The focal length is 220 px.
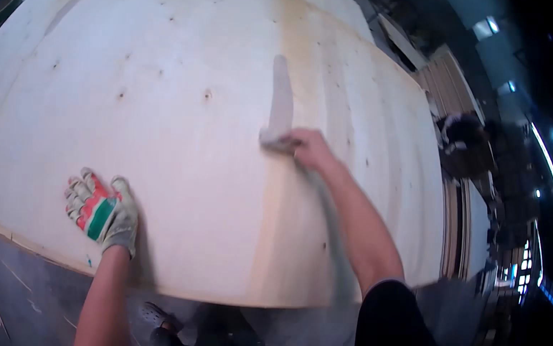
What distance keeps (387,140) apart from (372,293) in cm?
69.2

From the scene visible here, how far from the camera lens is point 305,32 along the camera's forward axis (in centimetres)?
76.1

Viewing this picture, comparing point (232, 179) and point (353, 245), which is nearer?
point (353, 245)

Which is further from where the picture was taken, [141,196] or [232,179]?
[232,179]

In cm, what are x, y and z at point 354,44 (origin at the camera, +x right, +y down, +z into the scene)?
(41.5, -64.4, 92.5)

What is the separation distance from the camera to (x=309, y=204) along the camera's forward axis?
1.860ft

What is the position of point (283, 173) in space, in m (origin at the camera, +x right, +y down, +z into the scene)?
(0.018, 0.002, 0.541)

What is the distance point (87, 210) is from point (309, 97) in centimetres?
65.8

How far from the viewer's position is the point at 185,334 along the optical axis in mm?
973

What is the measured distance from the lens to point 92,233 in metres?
0.298

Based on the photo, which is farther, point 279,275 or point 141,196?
point 279,275

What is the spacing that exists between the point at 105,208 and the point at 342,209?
44.4 cm

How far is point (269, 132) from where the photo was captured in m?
0.542

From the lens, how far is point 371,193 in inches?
28.22

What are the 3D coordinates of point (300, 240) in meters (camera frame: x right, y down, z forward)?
(0.064, 0.168, 0.531)

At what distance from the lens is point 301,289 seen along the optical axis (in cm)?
50.6

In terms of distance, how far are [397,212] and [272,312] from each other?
3.670 feet

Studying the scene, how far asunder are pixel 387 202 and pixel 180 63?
824 millimetres

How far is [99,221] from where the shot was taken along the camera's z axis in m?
0.302

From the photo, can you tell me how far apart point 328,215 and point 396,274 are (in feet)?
0.933

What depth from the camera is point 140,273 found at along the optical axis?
0.360m
